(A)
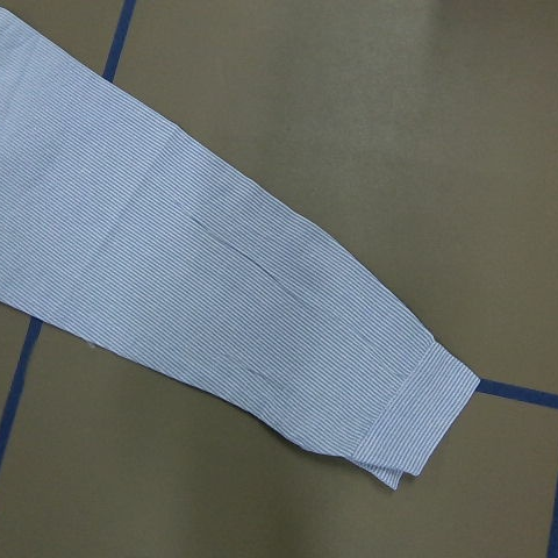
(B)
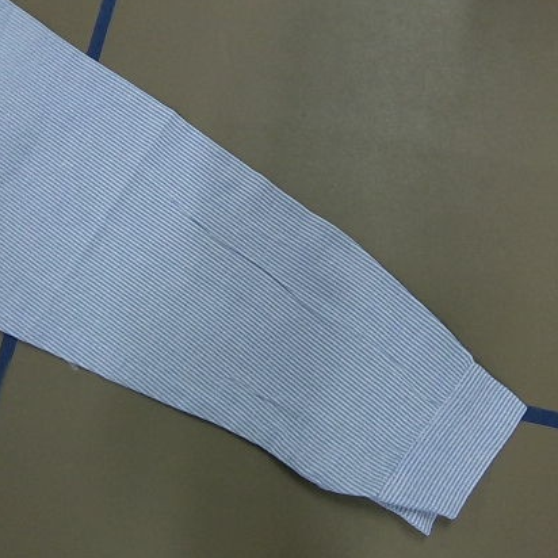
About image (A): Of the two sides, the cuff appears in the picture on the right.
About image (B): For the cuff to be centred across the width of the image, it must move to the left.
